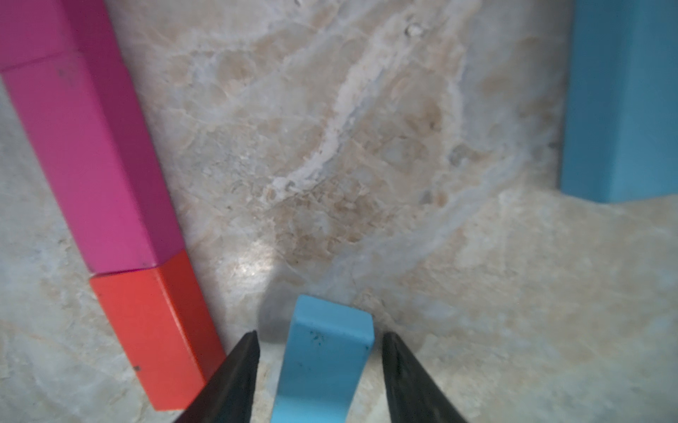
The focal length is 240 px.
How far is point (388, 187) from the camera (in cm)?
8.0
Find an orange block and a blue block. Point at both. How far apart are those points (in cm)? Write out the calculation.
Orange block: pixel (152, 301), depth ≈ 8.4 cm
Blue block: pixel (330, 339), depth ≈ 8.1 cm
Gap across the image ≈ 6.4 cm
Depth gap = 8.4 - 8.1 = 0.3 cm
Total distance = sqrt(gap across the image^2 + depth gap^2) = sqrt(6.4^2 + 0.3^2) = 6.4 cm
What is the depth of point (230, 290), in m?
0.10
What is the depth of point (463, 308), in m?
0.09
